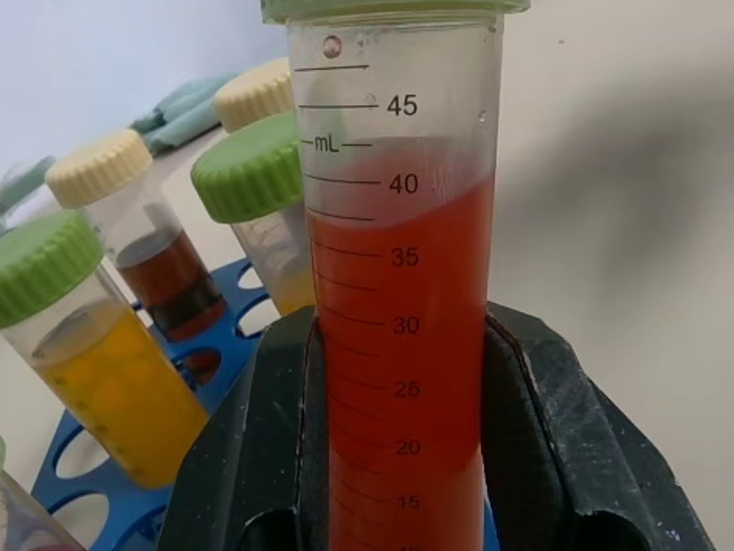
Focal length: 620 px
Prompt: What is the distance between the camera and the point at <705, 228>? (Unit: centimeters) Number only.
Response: 23

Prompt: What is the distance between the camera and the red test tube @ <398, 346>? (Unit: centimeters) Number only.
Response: 8

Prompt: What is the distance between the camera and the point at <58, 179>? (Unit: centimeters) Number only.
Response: 19

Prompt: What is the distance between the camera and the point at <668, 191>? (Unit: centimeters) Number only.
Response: 26

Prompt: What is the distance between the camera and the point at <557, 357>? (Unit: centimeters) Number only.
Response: 8

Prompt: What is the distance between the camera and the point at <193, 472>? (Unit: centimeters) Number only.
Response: 6

